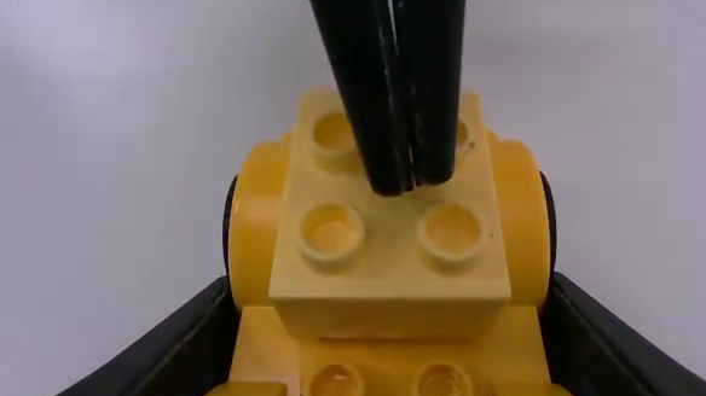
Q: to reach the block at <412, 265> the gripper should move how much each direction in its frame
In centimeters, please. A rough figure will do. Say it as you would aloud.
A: Zero centimetres to the right / three centimetres up / two centimetres back
